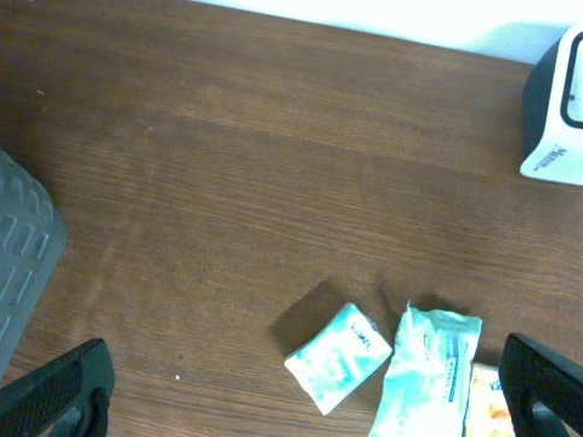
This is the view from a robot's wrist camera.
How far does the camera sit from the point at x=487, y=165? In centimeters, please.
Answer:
39.9 centimeters
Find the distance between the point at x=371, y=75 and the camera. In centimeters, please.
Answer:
43.1 centimeters
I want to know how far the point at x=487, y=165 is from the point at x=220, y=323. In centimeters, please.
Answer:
30.8 centimeters
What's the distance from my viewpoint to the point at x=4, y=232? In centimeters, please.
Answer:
28.3 centimeters
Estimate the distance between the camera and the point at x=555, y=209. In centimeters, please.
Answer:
38.4 centimeters
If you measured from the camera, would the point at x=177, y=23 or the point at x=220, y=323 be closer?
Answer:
the point at x=220, y=323
